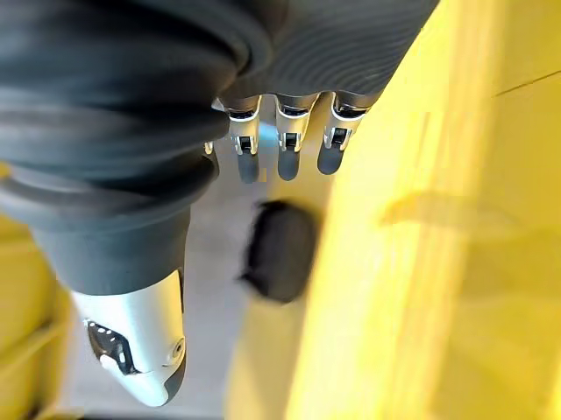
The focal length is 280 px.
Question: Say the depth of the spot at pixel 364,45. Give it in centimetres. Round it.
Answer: 7 cm.

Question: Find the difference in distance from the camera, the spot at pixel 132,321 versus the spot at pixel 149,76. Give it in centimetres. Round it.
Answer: 4 cm.

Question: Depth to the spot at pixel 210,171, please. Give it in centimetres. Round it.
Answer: 8 cm.

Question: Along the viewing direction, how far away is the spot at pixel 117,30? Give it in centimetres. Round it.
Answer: 5 cm.

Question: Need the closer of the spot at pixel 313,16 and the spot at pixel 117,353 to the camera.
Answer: The spot at pixel 313,16.

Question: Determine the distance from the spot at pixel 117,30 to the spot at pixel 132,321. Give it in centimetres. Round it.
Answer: 8 cm.

